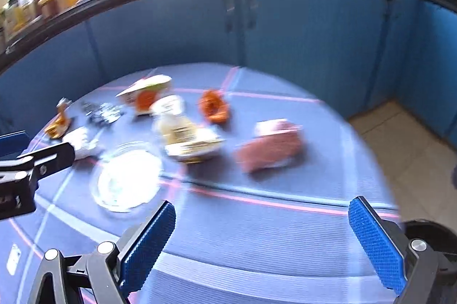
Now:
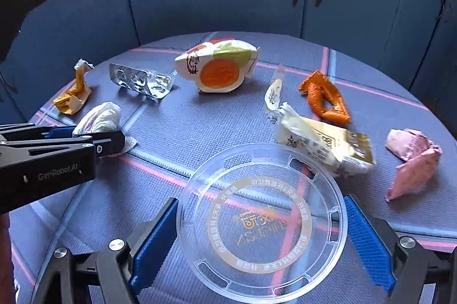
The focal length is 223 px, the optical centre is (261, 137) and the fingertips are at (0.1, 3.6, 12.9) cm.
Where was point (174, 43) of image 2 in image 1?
[125, 81]
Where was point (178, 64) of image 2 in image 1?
[123, 97]
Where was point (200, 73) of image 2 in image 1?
[137, 101]
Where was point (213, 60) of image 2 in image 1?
[142, 92]
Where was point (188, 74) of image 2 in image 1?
[129, 103]
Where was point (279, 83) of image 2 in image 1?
[173, 101]
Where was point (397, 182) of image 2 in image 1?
[242, 157]
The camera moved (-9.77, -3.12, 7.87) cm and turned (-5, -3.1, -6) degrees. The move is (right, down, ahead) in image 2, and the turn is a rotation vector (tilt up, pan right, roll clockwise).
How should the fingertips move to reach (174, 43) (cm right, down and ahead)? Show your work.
Match in image 1: (125, 81)
Lens distortion: too large to triangulate
Depth by eye ≈ 28.0 cm
Right of the camera ≈ -12.5 cm
Down from the camera ≈ -13.3 cm
Offset = (right, down, depth) − fingertips = (-12.5, -13.3, 28.0) − (0.1, 3.6, 12.9) = (-12.6, -16.9, 15.1) cm
Between the fingers? no
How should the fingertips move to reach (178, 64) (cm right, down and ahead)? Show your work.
Match in image 1: (123, 97)
Lens distortion: too large to triangulate
Depth by eye ≈ 18.9 cm
Right of the camera ≈ -7.7 cm
Down from the camera ≈ -6.8 cm
Offset = (right, down, depth) − fingertips = (-7.7, -6.8, 18.9) − (0.1, 3.6, 12.9) = (-7.8, -10.4, 6.0) cm
Between the fingers? no
